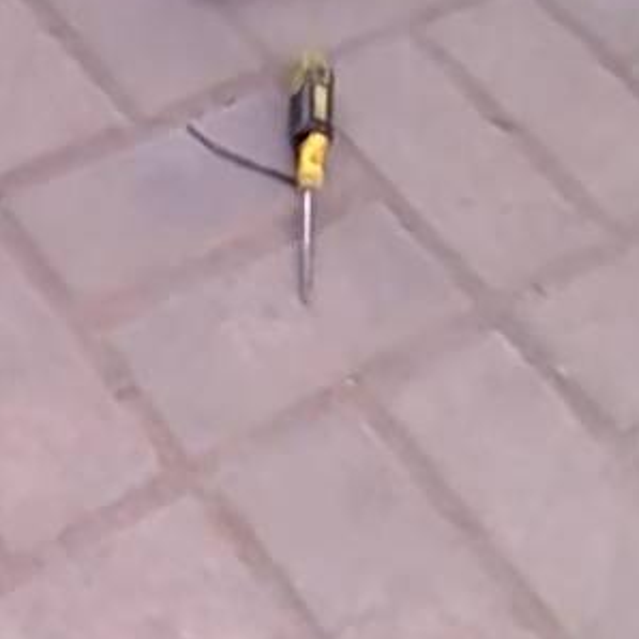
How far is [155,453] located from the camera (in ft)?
2.073

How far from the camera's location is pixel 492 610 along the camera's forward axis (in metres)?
0.631

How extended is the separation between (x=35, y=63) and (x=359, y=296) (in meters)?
0.219

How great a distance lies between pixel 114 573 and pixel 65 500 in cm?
4.1

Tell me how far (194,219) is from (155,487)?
149 millimetres

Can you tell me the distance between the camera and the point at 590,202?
73.3cm

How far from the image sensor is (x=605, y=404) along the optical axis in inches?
27.35

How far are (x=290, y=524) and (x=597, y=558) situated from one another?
14.8cm

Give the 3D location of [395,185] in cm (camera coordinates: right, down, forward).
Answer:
(4.0, -7.1, 72.2)

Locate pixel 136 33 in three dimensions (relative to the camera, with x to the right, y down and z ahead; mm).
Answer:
(-101, -157, 743)

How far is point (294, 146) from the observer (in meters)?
0.719

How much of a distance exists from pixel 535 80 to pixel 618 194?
0.265 ft

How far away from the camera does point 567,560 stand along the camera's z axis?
2.120 feet

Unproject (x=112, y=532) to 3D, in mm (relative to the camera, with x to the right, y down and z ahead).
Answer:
(-93, 96, 606)

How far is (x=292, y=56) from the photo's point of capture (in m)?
0.739

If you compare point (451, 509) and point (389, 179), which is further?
point (389, 179)

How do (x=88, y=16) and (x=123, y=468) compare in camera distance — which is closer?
(x=123, y=468)

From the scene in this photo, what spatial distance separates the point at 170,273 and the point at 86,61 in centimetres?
14.2

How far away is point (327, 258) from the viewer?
2.302ft

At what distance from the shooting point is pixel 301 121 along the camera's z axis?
0.720 meters

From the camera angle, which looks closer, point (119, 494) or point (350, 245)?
point (119, 494)
